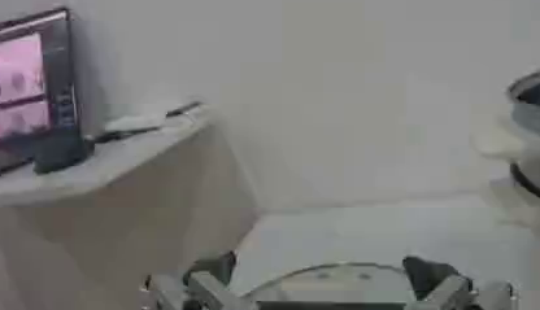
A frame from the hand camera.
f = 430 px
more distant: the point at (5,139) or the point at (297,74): The point at (5,139)
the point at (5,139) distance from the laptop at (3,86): 105 millimeters
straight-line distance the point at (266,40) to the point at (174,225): 412 millimeters
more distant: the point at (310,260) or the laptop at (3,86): The laptop at (3,86)
